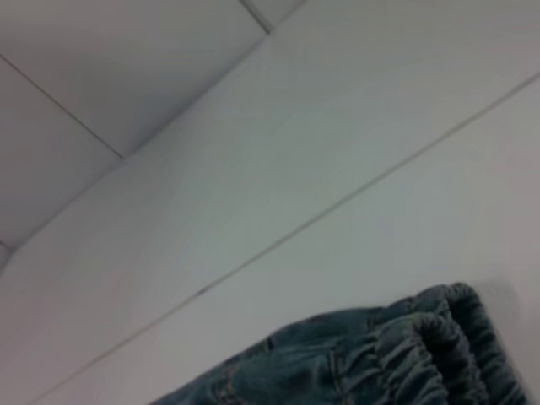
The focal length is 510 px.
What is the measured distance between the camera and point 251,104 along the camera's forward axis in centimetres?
68.5

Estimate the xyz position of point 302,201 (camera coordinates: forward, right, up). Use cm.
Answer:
(43.0, 2.3, 0.2)

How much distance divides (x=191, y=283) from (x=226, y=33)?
0.48m

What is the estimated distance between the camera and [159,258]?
562 millimetres

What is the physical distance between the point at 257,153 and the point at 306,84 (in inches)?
4.20

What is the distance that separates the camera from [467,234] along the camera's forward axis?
285 millimetres

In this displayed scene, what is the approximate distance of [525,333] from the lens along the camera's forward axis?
0.23 metres

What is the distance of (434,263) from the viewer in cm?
28.7

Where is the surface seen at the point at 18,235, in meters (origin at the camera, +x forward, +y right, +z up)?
(1.061, -0.528, -0.066)

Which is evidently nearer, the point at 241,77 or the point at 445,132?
the point at 445,132

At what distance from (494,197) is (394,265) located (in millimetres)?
68

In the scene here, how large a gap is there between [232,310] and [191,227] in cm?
17.9

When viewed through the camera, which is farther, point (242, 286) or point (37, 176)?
point (37, 176)

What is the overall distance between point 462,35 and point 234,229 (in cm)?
26.1

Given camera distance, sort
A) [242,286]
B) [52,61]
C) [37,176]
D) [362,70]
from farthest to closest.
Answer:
[37,176], [52,61], [362,70], [242,286]

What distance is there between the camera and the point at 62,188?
98.6cm

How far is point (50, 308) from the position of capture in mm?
710

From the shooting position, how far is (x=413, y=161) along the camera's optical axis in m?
0.36

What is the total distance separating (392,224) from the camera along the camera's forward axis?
333 mm

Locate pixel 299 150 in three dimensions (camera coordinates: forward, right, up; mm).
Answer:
(498, 23, 52)

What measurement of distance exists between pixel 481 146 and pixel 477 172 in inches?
0.90

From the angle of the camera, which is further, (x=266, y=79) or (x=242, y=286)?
(x=266, y=79)

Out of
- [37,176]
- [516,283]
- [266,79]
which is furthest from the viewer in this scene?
[37,176]
